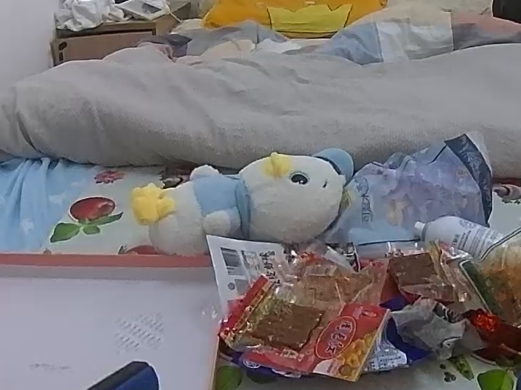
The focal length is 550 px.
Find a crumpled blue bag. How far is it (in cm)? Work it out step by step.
Pixel: (429, 190)
Endpoints: (343, 206), (492, 177)
Apparent size = √((492 − 343)² + (206 − 177)²) = 152 px
Real size ≈ 19.4 cm
Distance = focal length × real size / apparent size = 550 × 19.4 / 152 = 70.2 cm
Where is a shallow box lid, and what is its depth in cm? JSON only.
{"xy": [45, 360], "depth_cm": 47.4}
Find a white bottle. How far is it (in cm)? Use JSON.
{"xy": [457, 235], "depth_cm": 63.1}
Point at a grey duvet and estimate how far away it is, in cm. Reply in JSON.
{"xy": [341, 107], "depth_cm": 90.9}
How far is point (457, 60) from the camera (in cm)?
110.2
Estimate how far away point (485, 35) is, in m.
1.155
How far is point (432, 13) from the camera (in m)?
1.219
